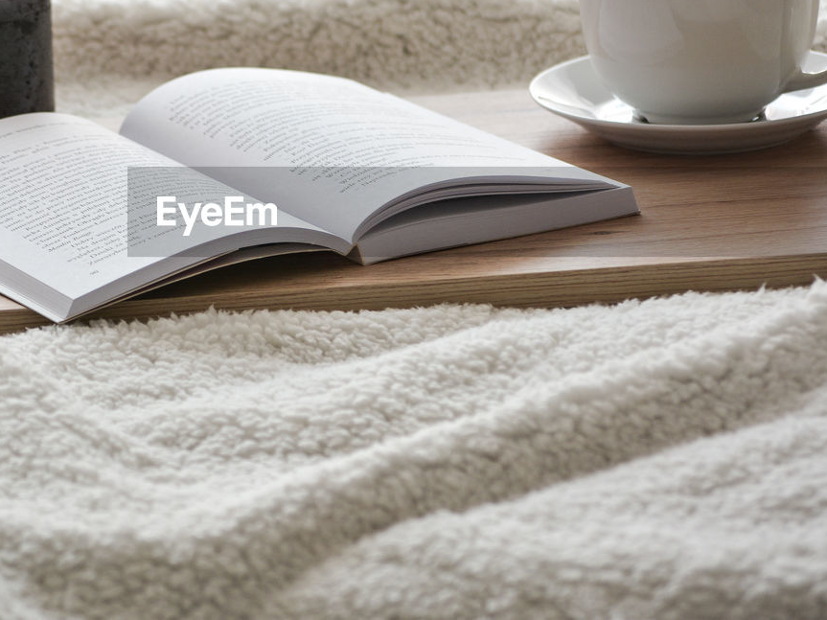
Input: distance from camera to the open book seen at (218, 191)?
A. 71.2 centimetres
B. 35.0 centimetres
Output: A
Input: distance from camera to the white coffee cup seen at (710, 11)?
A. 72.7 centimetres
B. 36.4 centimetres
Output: A
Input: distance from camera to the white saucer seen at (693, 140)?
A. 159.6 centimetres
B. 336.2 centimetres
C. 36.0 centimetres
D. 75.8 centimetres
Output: D
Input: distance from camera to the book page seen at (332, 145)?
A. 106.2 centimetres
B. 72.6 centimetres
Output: B
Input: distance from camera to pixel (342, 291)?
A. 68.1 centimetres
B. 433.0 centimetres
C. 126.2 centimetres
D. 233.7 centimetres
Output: A
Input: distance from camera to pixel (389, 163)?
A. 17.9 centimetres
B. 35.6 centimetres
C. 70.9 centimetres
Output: C
